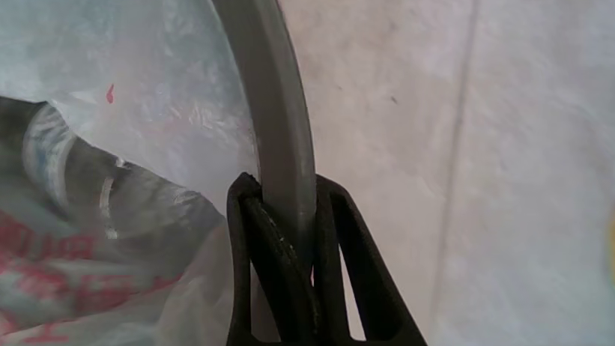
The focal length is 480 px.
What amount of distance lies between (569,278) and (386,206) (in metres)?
0.201

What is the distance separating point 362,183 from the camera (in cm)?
42.1

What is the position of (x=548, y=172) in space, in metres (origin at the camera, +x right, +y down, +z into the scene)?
(0.210, 0.001, 0.444)

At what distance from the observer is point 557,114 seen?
0.432 metres

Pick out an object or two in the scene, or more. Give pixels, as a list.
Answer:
- grey hoop (276, 90)

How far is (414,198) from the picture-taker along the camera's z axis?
43.1 cm

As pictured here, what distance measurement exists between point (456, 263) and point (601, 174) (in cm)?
14.8

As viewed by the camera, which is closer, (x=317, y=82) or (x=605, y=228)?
(x=317, y=82)

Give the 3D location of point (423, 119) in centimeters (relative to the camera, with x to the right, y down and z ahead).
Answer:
(9.4, -4.4, 41.5)

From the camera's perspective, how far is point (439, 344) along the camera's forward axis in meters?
0.470

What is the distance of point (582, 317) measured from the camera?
1.604ft

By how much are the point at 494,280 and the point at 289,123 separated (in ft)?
1.360

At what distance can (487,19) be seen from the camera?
40.1cm

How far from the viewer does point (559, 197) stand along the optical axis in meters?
0.452

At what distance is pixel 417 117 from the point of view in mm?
413

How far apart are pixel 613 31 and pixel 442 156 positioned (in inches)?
6.53

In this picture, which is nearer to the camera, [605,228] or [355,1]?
[355,1]
